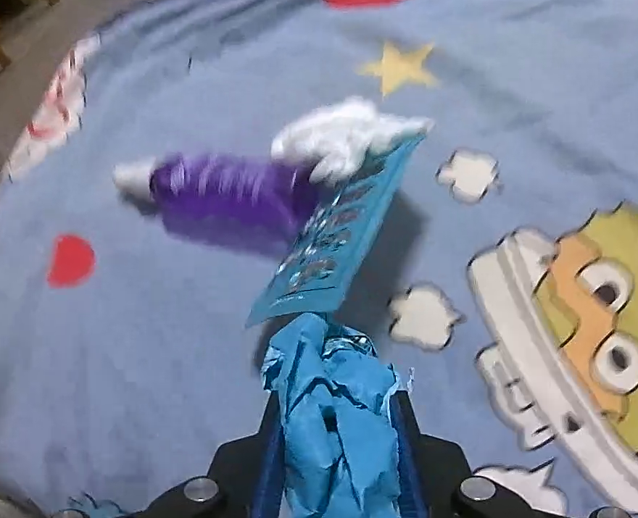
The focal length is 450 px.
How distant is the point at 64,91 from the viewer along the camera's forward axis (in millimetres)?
306

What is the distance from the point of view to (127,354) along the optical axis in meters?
0.212

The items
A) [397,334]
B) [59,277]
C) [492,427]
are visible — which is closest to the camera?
[492,427]

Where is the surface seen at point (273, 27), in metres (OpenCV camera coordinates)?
(-0.034, -0.171, 0.296)

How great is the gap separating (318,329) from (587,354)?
12.4cm

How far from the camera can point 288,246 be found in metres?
0.220

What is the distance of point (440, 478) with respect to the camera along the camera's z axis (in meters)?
0.077

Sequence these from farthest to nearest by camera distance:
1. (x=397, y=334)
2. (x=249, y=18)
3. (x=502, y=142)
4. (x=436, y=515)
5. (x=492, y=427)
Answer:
(x=249, y=18) → (x=502, y=142) → (x=397, y=334) → (x=492, y=427) → (x=436, y=515)

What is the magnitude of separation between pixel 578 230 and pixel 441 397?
0.346 feet

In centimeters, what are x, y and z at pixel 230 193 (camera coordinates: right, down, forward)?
(-4.2, -3.2, 20.8)

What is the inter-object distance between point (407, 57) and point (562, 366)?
202 mm

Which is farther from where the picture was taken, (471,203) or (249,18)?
(249,18)

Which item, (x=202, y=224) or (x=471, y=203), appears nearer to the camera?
(x=471, y=203)

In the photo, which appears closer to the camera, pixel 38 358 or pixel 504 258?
pixel 504 258

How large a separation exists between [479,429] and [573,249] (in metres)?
0.096

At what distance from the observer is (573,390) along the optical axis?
6.32 inches

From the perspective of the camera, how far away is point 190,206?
0.224 meters

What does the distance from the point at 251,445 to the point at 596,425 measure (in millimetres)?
147

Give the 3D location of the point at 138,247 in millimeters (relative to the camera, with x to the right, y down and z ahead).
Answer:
(-103, -8, 240)

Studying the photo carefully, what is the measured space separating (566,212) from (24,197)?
353mm

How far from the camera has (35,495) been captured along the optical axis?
18.6 cm

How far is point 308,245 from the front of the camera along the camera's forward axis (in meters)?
0.190

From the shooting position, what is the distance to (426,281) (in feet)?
0.647
